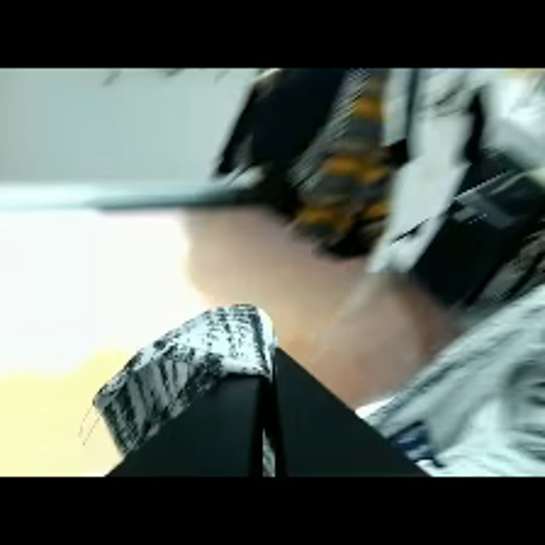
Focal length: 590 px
[request] How far does the spot at column 81, row 417 lie from the point of view of this shot, in millimeters? Just the number.
[reply] 737
[request] Check whether the distance from the camera to the spot at column 261, row 300 exceeds 400mm. Yes or no?
[reply] yes
[request] Straight-line distance, the spot at column 261, row 300 to the spot at column 81, row 417, in millimeters? Just the number.
[reply] 415
